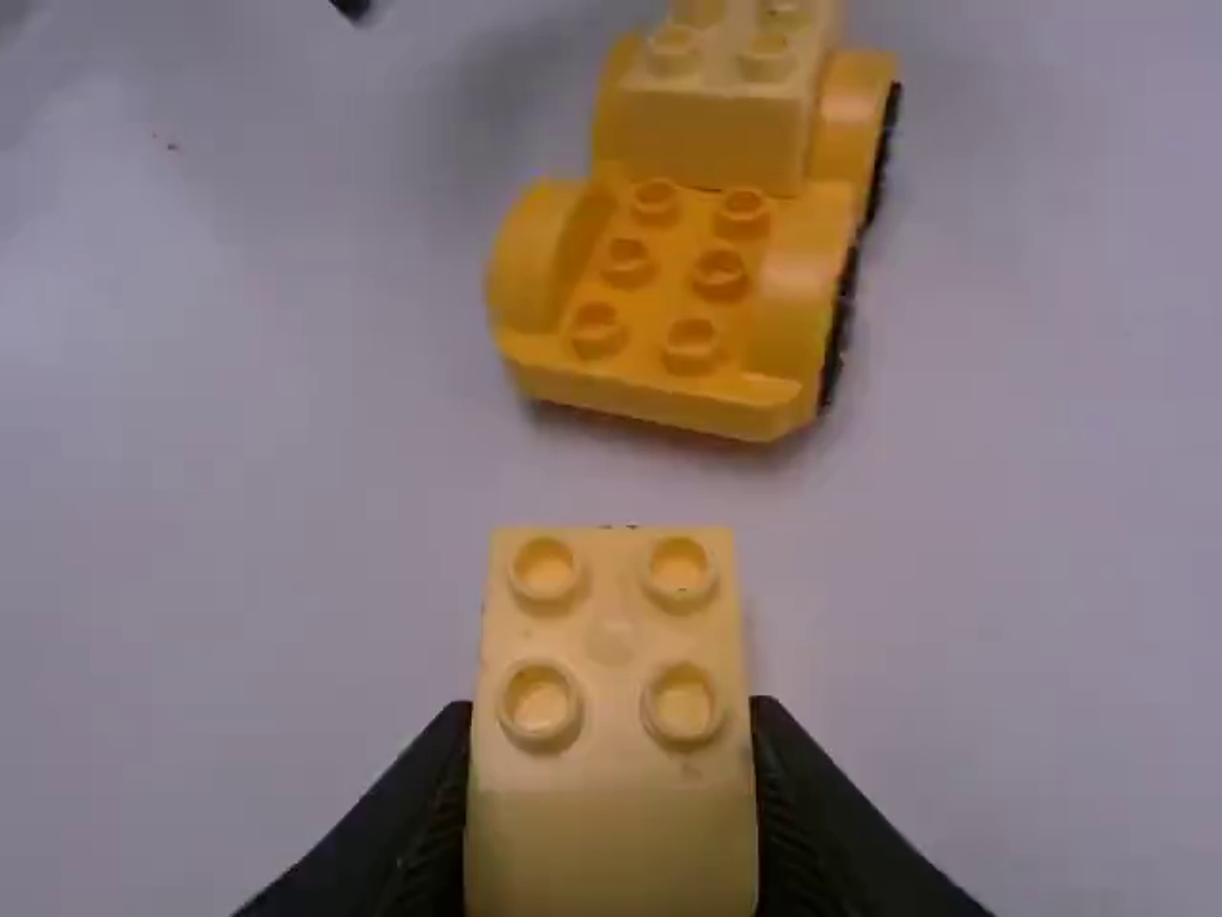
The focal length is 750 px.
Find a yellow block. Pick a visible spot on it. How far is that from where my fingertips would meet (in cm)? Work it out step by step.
Where the fingertips would meet: at (618, 742), depth: about 9.5 cm
Yellow block: at (613, 772), depth: about 8.1 cm
Ahead = object depth - fingertip depth = 8.1 - 9.5 = -1.4 cm
Right of the fingertips: about -0.1 cm
Down from the fingertips: about -0.2 cm
Total distance = sqrt(ahead^2 + right^2 + down^2) = sqrt((-1.4)^2 + (-0.1)^2 + (-0.2)^2) = 1.4 cm
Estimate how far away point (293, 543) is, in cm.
13.1
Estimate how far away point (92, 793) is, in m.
0.111
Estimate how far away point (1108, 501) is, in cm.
11.6
